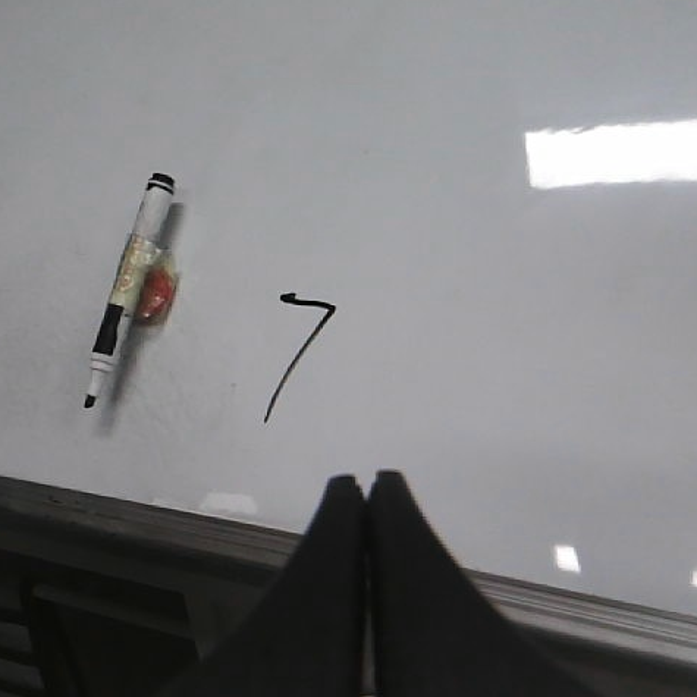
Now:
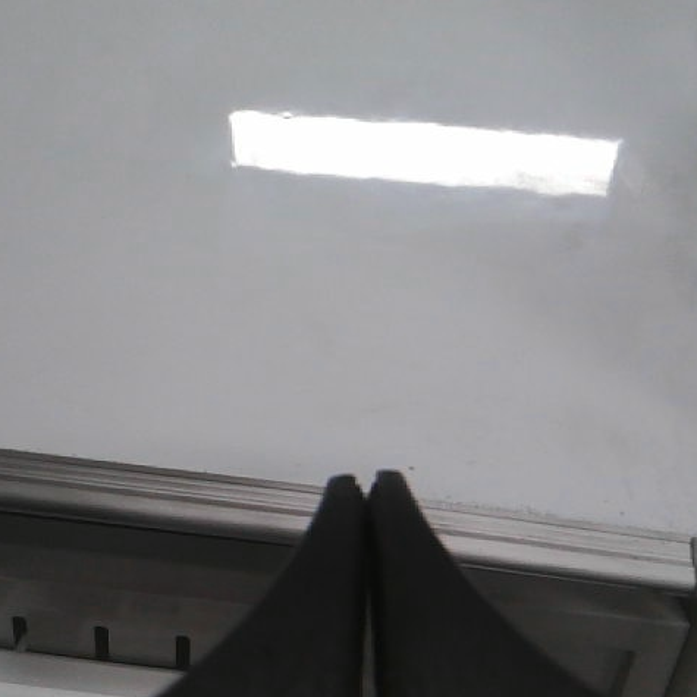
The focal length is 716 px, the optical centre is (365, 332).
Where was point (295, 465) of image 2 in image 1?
[685, 597]
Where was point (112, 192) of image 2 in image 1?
[488, 332]
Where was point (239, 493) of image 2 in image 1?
[631, 621]
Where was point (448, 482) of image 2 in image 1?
out of view
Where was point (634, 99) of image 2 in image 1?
out of view
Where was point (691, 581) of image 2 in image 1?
out of view
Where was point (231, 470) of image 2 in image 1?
[620, 596]
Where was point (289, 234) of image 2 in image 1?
[659, 362]
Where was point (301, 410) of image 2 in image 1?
[686, 541]
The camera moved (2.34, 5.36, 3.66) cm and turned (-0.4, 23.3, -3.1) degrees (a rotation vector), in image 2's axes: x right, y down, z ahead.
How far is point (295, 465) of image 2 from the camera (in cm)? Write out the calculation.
In image 1: (685, 597)
Lens distortion: small
With the camera's turn undone = (685, 597) rotated by (0.4, -23.3, 3.1) degrees = (362, 577)
Disparity in y = 577 - 465 = 112 px
Pixels from centre = 577 - 332 = 245 px
Depth = (focal length · move down - pixels from centre · move ahead) / disparity = (716 · 5.36 - 245 · 3.66) / 112 = (3837.76 - 896.7) / 112 = 2941.06 / 112 = 26.3 cm
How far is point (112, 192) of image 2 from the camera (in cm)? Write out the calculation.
In image 1: (488, 332)
Lens distortion: small
With the camera's turn undone = (488, 332) rotated by (0.4, -23.3, 3.1) degrees = (193, 326)
Disparity in y = 326 - 192 = 134 px
Pixels from centre = 326 - 332 = -6 px
Depth = (focal length · move down - pixels from centre · move ahead) / disparity = (716 · 5.36 - (-6) · 3.66) / 134 = (3837.76 - (-21.96)) / 134 = 3859.72 / 134 = 28.8 cm
